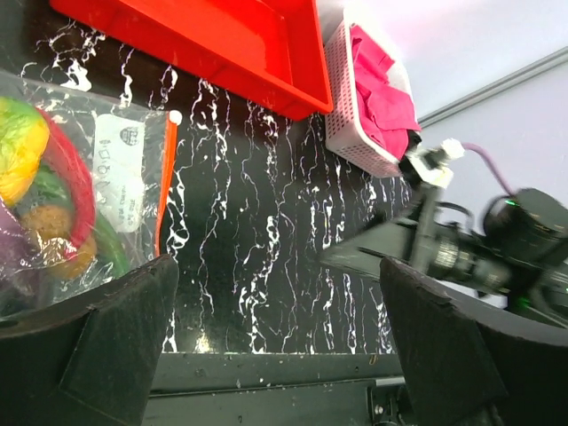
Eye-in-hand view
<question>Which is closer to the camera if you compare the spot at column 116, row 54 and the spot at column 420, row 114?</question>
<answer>The spot at column 116, row 54</answer>
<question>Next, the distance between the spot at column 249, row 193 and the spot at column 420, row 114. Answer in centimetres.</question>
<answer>Approx. 78.6 centimeters</answer>
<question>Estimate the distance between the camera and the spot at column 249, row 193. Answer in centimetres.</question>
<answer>Approx. 52.7 centimeters</answer>
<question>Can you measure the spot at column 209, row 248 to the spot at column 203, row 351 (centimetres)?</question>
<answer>Approx. 12.5 centimeters</answer>
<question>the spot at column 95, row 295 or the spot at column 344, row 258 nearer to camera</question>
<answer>The spot at column 95, row 295</answer>
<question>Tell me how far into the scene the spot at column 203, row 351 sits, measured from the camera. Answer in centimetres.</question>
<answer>Approx. 40.5 centimeters</answer>
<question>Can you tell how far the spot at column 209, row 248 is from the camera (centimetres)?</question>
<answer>Approx. 44.9 centimeters</answer>
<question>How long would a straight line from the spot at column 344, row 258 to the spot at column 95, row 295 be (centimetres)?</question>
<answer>Approx. 25.1 centimeters</answer>
